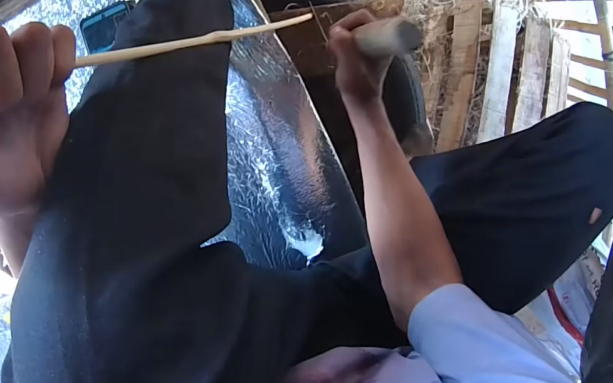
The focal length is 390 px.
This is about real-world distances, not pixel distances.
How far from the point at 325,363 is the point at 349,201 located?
26.4 centimetres

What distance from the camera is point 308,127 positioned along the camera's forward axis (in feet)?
1.632

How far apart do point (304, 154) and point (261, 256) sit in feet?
0.538

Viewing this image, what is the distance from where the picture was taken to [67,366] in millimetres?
105

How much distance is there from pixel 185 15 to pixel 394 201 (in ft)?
0.887

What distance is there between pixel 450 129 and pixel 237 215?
525 millimetres

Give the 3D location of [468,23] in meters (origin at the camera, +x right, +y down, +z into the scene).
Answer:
(0.374, -0.350, 0.743)

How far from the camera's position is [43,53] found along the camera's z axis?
0.411ft

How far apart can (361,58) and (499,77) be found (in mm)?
529

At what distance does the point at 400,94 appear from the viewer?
662 mm

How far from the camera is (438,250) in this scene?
1.232 feet

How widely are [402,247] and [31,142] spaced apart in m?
0.337

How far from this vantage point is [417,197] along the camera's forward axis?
0.395 m

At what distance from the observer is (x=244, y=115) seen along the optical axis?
1.534ft

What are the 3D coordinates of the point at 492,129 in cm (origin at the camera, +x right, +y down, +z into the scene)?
(41.4, -11.9, 77.1)

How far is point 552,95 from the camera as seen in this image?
2.678 ft

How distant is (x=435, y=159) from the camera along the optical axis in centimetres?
59.5

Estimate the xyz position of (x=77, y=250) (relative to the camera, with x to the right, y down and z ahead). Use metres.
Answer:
(-0.086, 0.026, 0.128)
